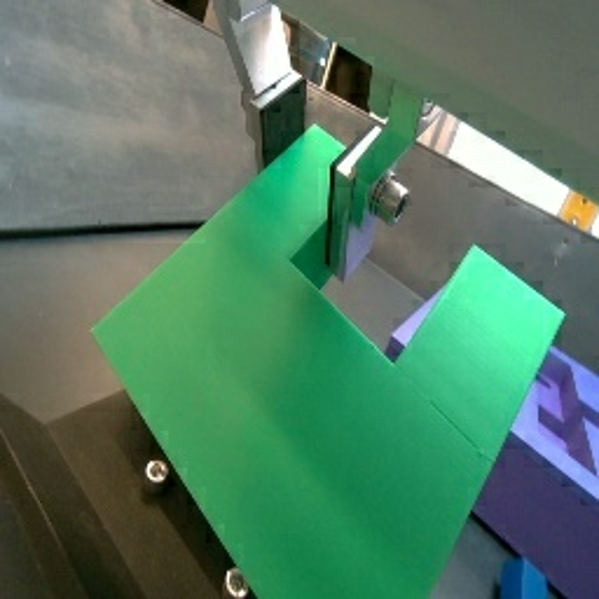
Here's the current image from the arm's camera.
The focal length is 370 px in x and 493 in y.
**In this image, is the fixture at x=97, y=504 over 40 centimetres away from the camera?**
No.

**In this image, is the point at x=312, y=476 over 13 centimetres away from the camera?**
No.

**In this image, is the point at x=342, y=520 over 17 centimetres away from the camera?**
No.

**In this image, is the point at x=26, y=209 over 50 centimetres away from the camera?**
No.

